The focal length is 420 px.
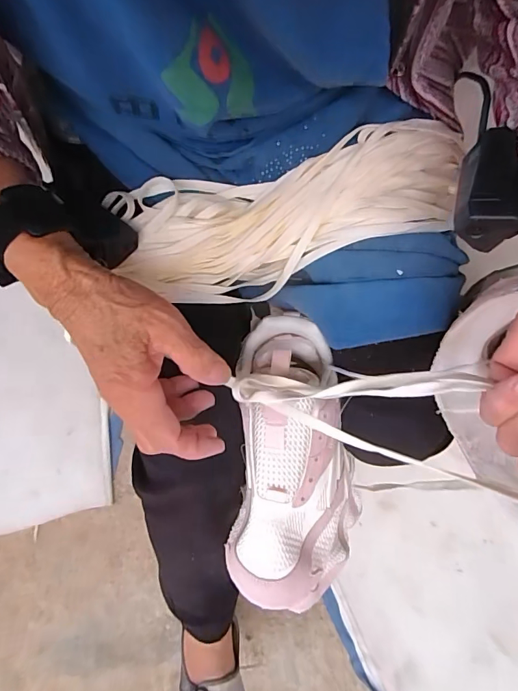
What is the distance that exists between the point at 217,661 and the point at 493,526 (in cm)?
47.0

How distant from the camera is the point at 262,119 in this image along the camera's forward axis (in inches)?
11.33

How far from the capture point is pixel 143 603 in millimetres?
721

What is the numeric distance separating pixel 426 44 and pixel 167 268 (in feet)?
0.772

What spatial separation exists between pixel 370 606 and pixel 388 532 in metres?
0.119

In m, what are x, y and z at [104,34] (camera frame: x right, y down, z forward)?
(-0.078, -0.159, 0.210)

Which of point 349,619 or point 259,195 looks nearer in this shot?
point 259,195

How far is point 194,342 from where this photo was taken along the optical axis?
0.862ft

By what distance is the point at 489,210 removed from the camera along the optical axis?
219mm

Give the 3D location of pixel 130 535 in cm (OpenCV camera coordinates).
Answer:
(-21.0, 31.1, 72.4)

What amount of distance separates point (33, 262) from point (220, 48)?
0.525 ft

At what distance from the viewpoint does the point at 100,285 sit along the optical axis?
0.252 metres

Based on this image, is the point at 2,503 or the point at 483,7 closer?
the point at 483,7

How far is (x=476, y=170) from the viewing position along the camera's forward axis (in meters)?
0.236

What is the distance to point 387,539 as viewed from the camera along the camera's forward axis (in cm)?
72.6

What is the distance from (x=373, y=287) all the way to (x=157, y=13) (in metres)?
0.226

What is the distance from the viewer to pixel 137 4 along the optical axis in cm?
18.9

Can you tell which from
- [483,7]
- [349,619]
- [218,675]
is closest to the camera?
[483,7]

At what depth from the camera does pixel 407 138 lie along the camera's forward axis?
1.060ft

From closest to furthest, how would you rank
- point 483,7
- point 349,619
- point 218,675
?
point 483,7, point 218,675, point 349,619

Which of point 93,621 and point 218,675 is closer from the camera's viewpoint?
point 218,675

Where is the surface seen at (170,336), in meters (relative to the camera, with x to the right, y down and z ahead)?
(-0.053, -0.006, 0.257)
